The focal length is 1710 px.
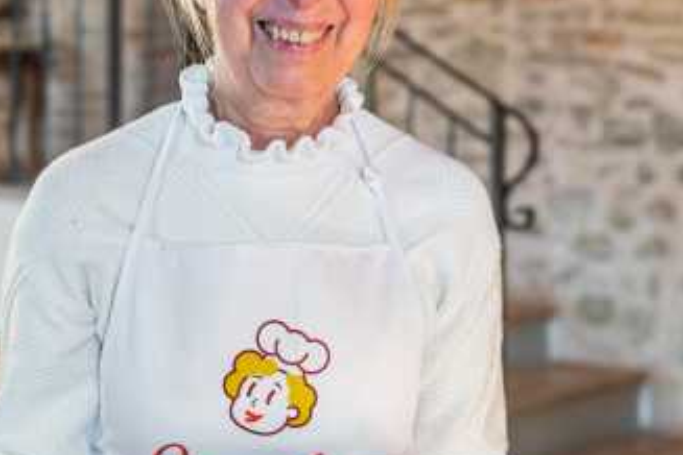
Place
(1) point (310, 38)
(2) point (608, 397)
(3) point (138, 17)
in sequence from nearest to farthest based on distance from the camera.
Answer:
(1) point (310, 38) < (2) point (608, 397) < (3) point (138, 17)

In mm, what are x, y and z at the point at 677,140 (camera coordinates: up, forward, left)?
(304, 6068, -1180)

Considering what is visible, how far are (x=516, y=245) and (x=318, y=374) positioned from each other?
16.2ft

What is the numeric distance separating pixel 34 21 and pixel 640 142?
122 inches

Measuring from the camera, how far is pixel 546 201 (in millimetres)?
6362

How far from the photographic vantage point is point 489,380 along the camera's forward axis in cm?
163

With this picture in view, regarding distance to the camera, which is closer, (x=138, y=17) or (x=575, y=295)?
(x=575, y=295)

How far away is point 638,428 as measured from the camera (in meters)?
6.09

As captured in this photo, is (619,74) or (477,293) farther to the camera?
(619,74)

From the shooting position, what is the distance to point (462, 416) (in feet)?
5.30

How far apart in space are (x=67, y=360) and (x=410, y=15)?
526cm

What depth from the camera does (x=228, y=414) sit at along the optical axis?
60.7 inches

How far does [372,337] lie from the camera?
5.11 feet

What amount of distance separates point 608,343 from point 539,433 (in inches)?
33.1

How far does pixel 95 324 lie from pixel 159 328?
0.21 feet

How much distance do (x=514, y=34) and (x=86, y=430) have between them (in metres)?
5.00

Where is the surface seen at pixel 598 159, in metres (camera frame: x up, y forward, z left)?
(0.25, 6.24, -0.93)

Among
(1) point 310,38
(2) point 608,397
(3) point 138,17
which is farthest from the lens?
(3) point 138,17

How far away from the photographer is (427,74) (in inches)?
260

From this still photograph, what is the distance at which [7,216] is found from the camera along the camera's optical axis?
567cm

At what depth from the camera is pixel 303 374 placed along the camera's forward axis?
61.0 inches

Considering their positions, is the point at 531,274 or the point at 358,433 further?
the point at 531,274

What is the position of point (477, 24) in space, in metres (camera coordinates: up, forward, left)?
(0.77, 6.52, -0.51)
